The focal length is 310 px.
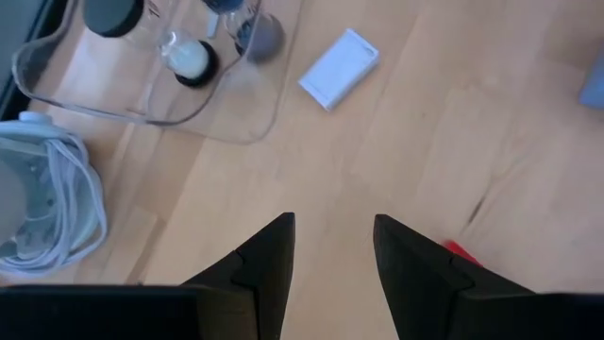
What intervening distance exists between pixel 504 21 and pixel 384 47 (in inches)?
3.63

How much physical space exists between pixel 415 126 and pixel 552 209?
0.11m

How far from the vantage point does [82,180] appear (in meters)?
0.30

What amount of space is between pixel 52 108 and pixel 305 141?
0.31 m

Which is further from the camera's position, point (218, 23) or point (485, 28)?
point (218, 23)

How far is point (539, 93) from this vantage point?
0.23 metres

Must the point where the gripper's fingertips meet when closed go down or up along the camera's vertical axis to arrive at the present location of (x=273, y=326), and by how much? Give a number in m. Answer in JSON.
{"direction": "down", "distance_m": 0.018}

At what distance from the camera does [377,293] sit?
0.24 metres

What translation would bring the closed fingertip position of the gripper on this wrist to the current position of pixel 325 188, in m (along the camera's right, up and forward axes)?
(0.007, 0.006, 0.148)

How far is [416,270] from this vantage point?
72mm

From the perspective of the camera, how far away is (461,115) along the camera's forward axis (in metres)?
0.24

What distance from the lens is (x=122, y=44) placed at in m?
0.33

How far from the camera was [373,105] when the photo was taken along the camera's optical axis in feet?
0.84

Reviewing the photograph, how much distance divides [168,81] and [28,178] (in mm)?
149

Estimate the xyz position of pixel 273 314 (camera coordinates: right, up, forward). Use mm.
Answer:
(-8, -34, 74)

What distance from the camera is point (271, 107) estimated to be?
0.28m

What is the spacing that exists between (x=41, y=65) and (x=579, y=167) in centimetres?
53.8

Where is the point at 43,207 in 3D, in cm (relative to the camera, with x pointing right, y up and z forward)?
(-24.5, -3.2, 28.3)

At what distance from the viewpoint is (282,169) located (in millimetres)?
269

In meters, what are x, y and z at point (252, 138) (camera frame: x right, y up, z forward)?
(-0.048, 0.032, 0.279)

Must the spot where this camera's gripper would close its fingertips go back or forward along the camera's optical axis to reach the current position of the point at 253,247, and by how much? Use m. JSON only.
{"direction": "back", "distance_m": 0.034}

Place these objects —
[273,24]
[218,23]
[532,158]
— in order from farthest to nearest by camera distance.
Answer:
[218,23] → [273,24] → [532,158]

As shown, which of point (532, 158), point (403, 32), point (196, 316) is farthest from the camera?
point (403, 32)

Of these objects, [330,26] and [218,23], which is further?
[218,23]

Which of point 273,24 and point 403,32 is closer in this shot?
point 403,32

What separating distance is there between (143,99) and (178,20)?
91mm

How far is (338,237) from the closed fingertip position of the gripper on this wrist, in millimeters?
145
